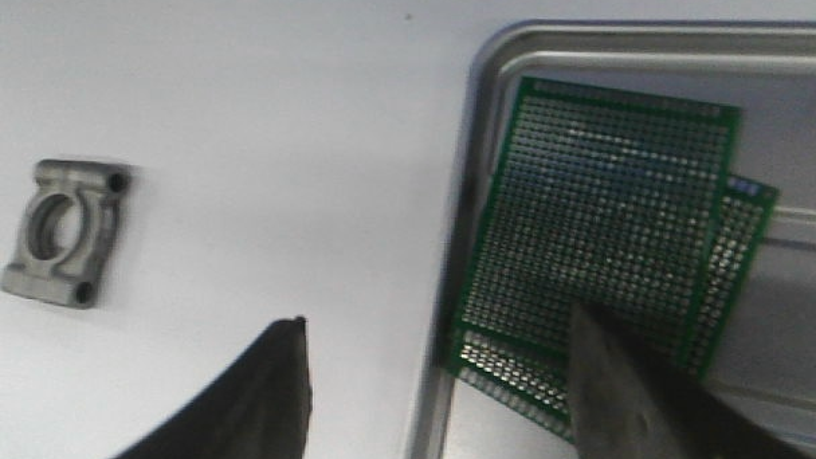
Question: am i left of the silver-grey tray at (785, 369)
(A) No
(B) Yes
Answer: B

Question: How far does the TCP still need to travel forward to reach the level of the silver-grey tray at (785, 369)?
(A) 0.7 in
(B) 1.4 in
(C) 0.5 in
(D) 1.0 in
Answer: B

